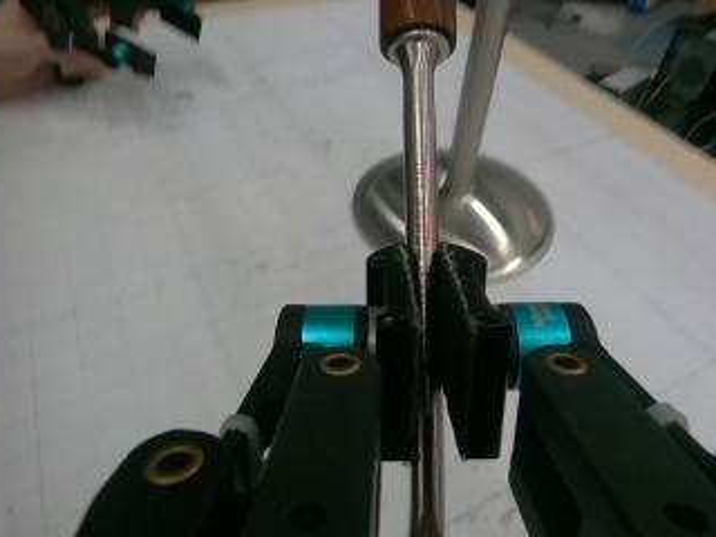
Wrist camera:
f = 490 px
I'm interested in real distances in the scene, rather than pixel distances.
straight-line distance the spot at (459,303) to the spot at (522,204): 29.6 cm
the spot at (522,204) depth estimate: 35.4 cm
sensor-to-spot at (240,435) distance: 6.3 cm
